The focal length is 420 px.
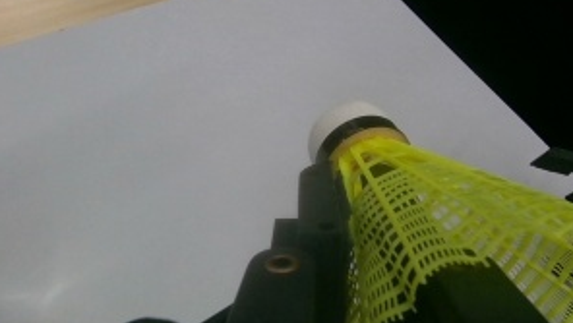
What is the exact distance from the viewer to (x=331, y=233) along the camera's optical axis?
0.08 metres

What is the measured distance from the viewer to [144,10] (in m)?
0.41

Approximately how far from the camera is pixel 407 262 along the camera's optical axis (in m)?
0.07

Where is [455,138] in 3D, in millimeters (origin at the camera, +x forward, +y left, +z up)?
(473, -195, 27)

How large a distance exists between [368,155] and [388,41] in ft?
1.46

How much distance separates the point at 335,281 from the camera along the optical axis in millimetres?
81

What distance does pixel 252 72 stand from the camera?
0.42 metres

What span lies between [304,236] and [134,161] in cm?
28.6

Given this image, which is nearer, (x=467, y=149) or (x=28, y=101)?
(x=28, y=101)

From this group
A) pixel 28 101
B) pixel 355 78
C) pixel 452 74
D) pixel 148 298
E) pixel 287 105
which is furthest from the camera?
pixel 452 74

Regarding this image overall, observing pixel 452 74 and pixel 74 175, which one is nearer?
pixel 74 175

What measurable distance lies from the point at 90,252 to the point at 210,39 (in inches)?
9.08

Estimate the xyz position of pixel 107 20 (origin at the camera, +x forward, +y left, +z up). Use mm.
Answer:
(392, 162, 128)

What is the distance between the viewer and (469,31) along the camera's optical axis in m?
0.83

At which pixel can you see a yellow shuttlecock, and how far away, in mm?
[438,231], 78 mm

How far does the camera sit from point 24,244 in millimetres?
285

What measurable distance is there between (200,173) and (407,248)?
0.958 ft

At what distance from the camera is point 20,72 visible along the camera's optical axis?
34.1 cm
